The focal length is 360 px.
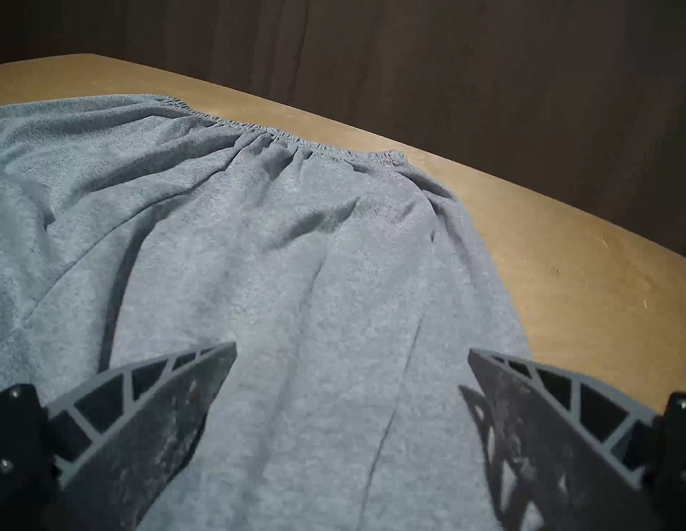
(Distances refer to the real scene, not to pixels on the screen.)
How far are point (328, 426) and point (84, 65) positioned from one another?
2.059 feet

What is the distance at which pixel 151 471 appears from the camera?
71mm

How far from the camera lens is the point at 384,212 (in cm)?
21.4

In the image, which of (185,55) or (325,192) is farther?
(185,55)

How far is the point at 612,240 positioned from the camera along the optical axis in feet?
1.030

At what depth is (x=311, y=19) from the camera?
3.150 ft

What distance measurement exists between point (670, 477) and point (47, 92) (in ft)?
1.707

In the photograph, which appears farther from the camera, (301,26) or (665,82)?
(301,26)

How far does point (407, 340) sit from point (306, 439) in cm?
5.6

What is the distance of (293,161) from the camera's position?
0.823ft

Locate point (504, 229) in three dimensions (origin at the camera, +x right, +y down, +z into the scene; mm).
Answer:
(128, -28, 271)

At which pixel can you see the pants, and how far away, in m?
[271,270], 0.156 m

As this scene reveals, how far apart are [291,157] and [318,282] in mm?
136

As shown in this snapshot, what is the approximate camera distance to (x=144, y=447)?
2.72 inches

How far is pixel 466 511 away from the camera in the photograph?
0.295 ft

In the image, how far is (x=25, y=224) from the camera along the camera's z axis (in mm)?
146

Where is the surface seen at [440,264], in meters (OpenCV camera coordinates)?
(0.051, 0.000, 0.183)

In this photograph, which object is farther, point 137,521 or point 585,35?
point 585,35
